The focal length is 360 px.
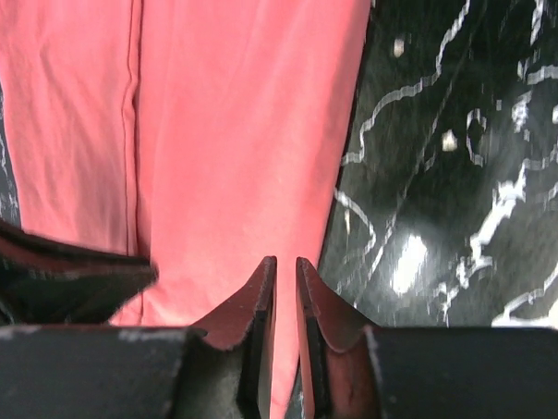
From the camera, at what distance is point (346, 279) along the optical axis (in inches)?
8.21

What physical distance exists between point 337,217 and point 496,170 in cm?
8.0

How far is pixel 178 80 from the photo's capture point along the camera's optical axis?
213mm

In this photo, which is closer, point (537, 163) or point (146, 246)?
point (537, 163)

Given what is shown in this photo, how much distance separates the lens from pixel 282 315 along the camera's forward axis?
230mm

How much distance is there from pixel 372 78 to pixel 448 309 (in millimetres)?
126

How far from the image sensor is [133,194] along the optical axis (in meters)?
0.252

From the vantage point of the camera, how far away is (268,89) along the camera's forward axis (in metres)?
0.191

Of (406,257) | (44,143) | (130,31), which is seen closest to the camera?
(406,257)

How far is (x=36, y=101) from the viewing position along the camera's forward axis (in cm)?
26.6

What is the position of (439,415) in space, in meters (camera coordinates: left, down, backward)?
(-0.013, 0.017, -0.029)

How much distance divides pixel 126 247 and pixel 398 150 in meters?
0.205

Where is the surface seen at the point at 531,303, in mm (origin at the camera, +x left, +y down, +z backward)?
(-124, 46, -171)

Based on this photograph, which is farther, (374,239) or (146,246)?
(146,246)

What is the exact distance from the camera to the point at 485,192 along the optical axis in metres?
0.166

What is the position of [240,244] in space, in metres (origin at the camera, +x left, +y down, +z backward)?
(0.024, 0.022, -0.228)

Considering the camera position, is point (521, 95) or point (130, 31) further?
point (130, 31)

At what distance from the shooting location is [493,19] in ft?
0.483

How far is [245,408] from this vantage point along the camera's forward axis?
0.205ft

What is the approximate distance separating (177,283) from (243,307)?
18.0 centimetres

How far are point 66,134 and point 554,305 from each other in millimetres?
318

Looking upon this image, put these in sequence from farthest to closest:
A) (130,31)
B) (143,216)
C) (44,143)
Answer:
(44,143)
(143,216)
(130,31)

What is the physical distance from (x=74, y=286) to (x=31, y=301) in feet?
0.071
